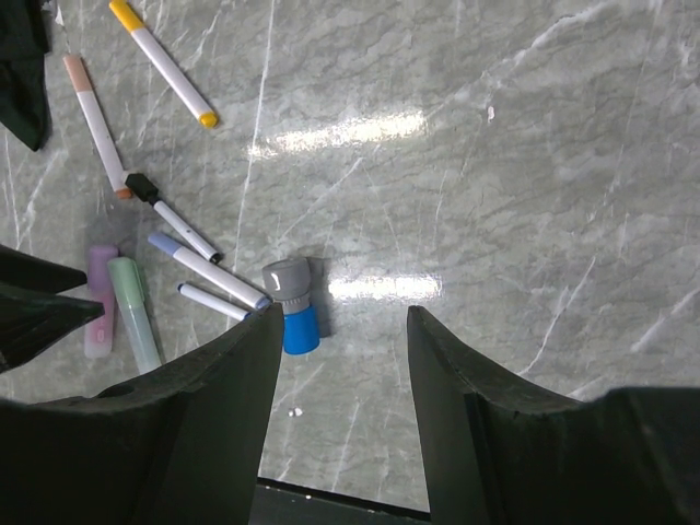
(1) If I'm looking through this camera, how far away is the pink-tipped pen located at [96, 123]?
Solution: 14.1in.
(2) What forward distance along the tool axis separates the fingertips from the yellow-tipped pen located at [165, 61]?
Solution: 9.1in.
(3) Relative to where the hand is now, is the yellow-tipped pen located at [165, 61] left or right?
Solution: Left.
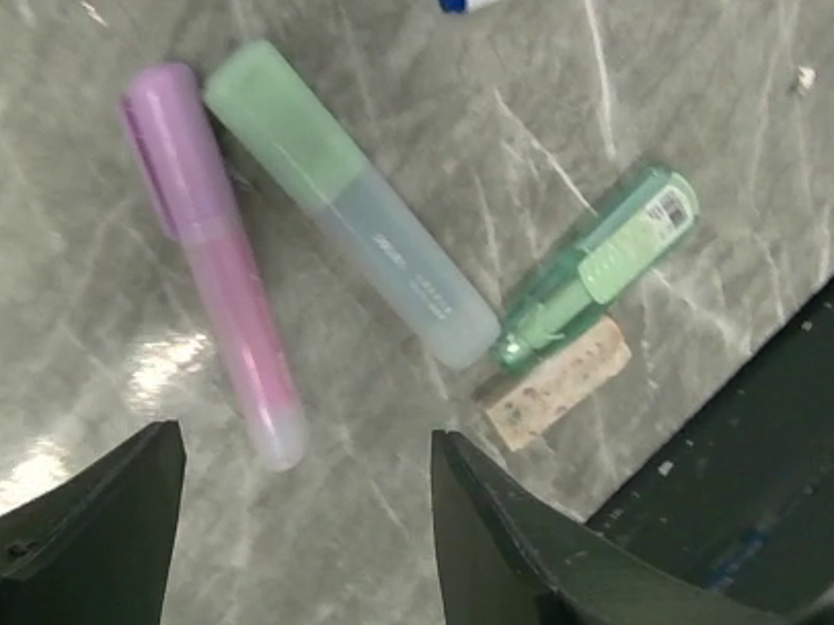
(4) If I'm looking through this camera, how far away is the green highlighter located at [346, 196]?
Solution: 9.0in.
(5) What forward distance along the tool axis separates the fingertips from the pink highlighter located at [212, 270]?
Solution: 2.9in.
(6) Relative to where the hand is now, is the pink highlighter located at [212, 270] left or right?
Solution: Left.
